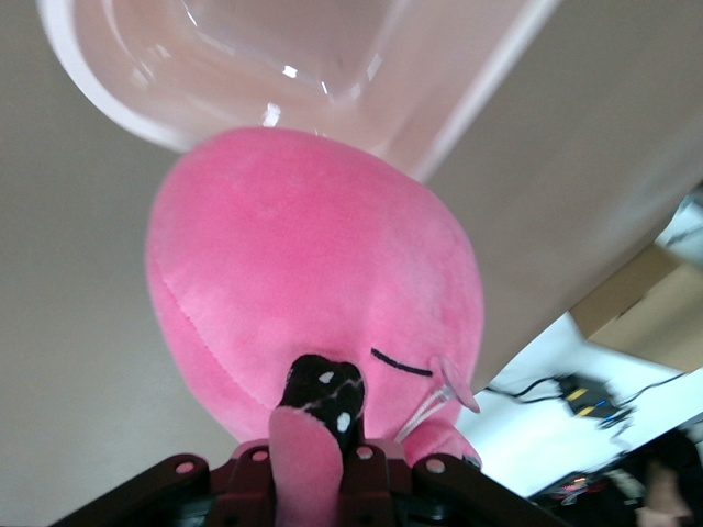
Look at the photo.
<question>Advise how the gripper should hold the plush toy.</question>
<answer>Gently but firmly, by its soft body.</answer>
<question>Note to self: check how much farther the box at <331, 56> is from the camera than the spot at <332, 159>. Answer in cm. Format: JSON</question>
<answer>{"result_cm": 13.7}</answer>
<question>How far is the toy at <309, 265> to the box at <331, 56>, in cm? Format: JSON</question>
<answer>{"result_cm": 24.7}</answer>
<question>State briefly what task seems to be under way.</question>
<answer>A gripper seems to be picking up or placing a plush toy near a plastic container.</answer>
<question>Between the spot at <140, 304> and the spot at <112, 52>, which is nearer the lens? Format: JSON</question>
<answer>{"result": "spot at <112, 52>"}</answer>
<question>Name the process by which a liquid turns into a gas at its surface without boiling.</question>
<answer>Evaporation.</answer>
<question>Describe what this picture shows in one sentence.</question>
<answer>A pink plush toy is held close to a dark gripper beside a glossy pale plastic container on a grey-brown surface, with a cardboard box and some cables in the background.</answer>
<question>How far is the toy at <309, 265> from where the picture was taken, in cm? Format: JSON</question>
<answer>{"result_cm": 20.3}</answer>
